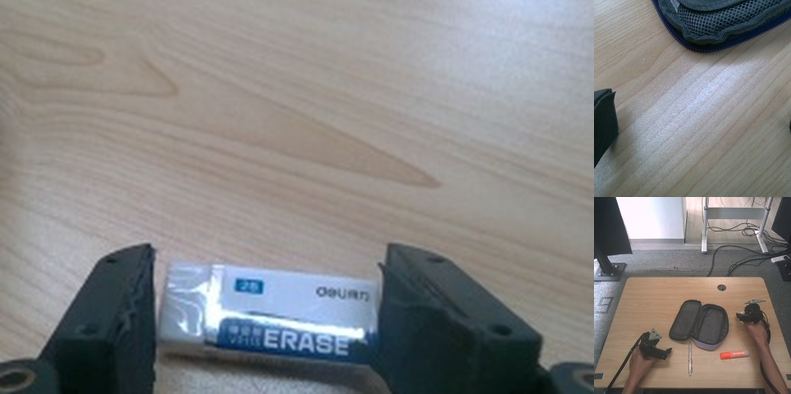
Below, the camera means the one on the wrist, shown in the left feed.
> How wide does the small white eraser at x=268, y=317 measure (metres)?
around 0.015 metres
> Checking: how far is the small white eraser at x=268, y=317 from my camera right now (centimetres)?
around 9.1 centimetres
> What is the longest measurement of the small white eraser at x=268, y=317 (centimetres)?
around 3.7 centimetres
